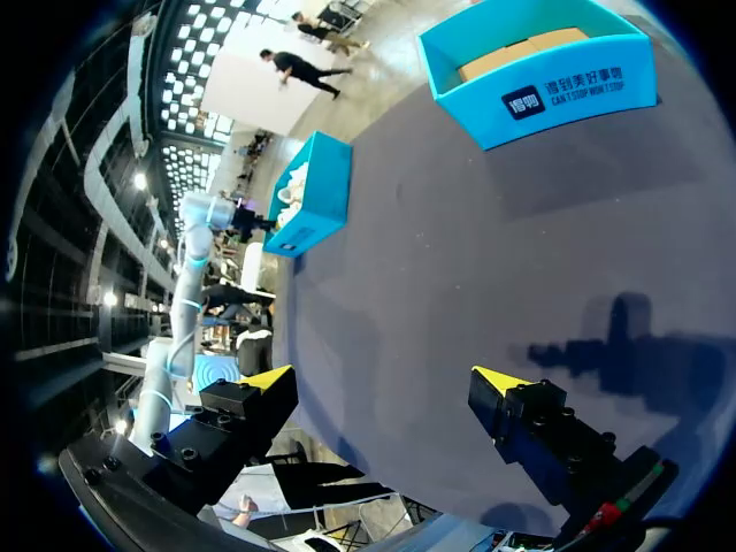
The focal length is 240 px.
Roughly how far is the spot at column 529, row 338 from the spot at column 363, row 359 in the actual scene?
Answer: 34.9 cm
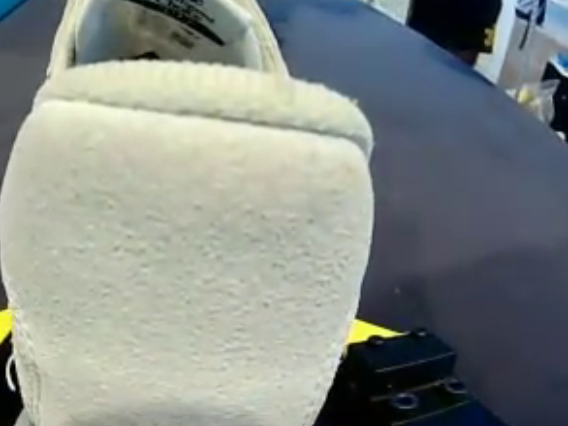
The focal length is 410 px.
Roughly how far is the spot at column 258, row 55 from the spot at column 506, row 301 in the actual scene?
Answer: 18.0 cm
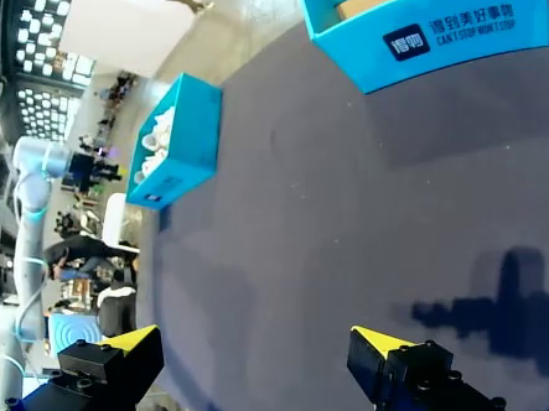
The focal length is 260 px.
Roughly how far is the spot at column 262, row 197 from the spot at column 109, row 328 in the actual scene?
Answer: 158.0 cm
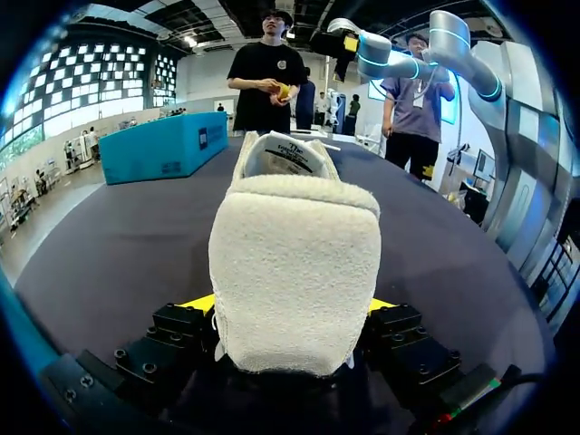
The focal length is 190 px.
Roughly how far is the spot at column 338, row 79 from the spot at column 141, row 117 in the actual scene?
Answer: 574.1 cm
